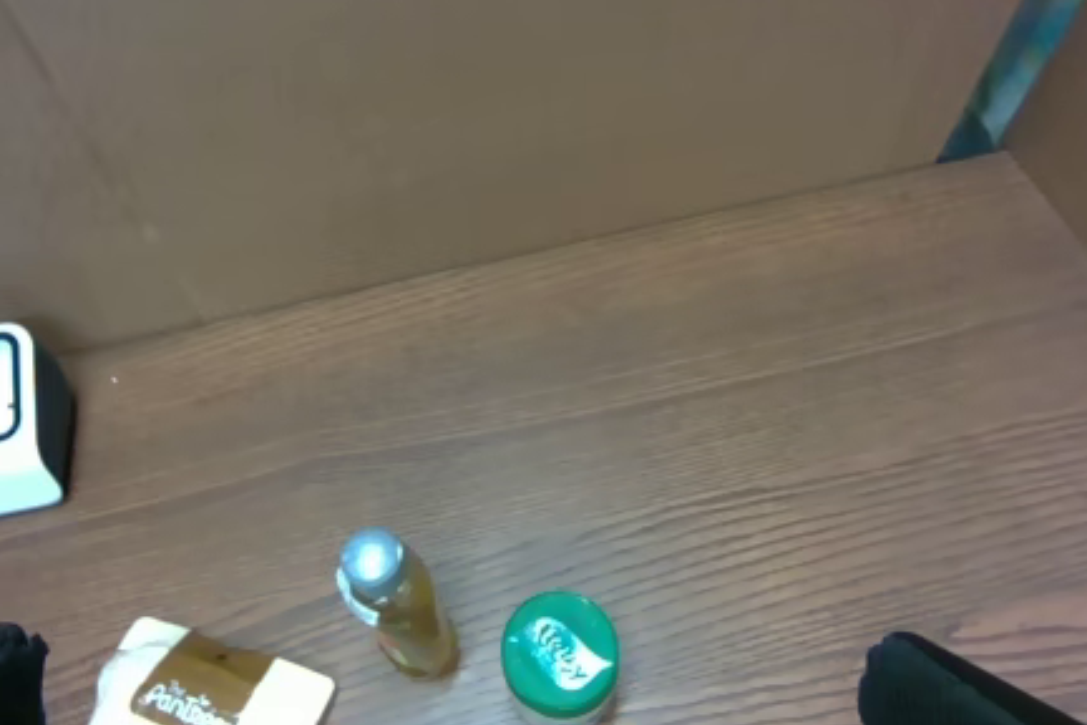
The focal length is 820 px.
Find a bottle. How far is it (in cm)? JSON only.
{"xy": [388, 602], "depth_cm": 42.2}
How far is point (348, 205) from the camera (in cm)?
62.9
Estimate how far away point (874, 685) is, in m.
0.092
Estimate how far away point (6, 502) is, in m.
0.610
